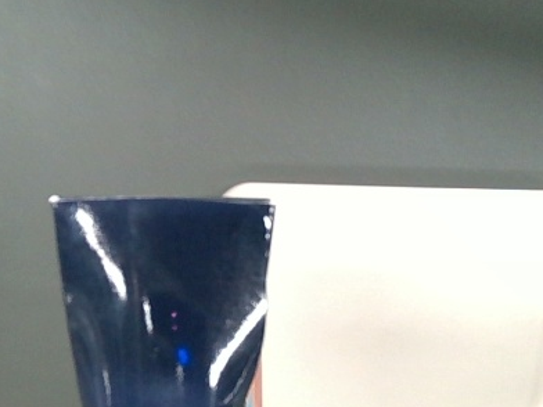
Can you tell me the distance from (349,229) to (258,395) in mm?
170

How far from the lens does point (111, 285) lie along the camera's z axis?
9.2 cm

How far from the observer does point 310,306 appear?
493mm

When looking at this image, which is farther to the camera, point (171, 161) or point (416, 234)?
point (416, 234)

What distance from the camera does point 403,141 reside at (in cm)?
50.5

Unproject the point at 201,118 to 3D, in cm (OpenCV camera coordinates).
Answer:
(-6.0, -7.1, 45.8)

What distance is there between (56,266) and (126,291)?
1.260ft

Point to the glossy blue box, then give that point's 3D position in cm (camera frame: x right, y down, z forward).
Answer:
[166,349], at (-1.9, 2.6, 9.2)

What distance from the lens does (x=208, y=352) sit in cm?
9.5

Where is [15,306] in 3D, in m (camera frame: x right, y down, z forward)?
(-0.218, 0.088, 0.434)

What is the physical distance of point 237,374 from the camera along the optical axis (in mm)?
98

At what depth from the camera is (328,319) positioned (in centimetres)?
49.8

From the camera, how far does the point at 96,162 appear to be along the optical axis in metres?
0.441

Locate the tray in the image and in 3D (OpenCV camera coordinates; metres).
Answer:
[423,316], at (0.143, 0.108, 0.519)

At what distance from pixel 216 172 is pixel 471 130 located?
0.785 feet

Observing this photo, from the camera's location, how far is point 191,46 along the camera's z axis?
17.78 inches

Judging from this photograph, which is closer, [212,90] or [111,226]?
[111,226]

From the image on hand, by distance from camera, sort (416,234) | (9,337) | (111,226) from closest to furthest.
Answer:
1. (111,226)
2. (9,337)
3. (416,234)

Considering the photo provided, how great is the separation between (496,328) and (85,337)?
51.8 centimetres
